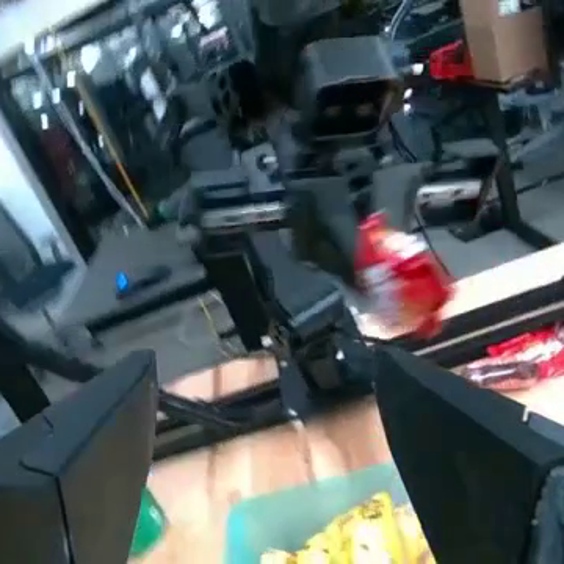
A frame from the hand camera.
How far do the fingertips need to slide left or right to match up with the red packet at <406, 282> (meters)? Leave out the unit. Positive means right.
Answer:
0.073
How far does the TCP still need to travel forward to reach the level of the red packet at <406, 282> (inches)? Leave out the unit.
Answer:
4.9
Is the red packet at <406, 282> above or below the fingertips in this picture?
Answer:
above
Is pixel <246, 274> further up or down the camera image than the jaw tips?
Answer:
up
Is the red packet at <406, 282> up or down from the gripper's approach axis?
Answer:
down
